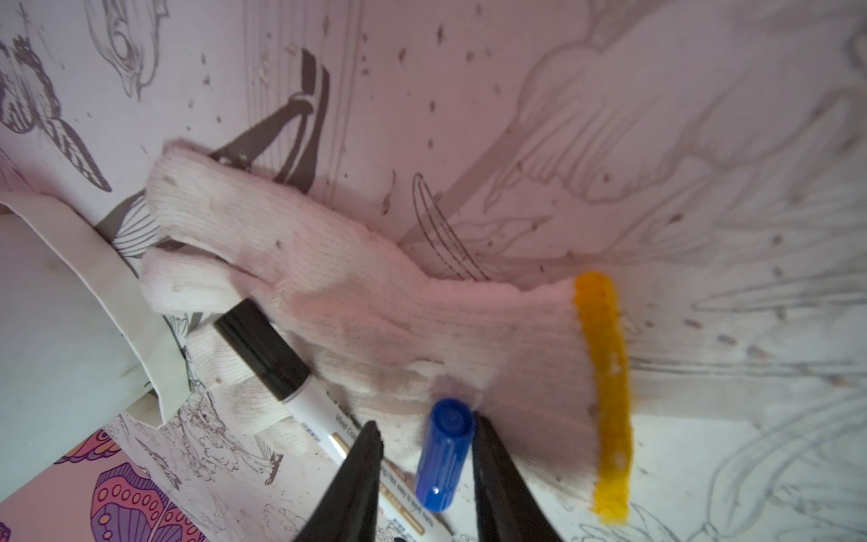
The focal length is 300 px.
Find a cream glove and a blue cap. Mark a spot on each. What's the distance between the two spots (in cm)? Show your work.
Cream glove: pixel (407, 339), depth ~ 8.7 cm
Blue cap: pixel (449, 424), depth ~ 8.8 cm
Gap across the image ~ 2.6 cm
Depth gap = 8.8 - 8.7 = 0.1 cm
Total distance = sqrt(gap across the image**2 + depth gap**2) = sqrt(2.6**2 + 0.1**2) = 2.6 cm
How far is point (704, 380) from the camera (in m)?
0.066
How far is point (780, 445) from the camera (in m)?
0.065
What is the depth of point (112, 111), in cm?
12.0
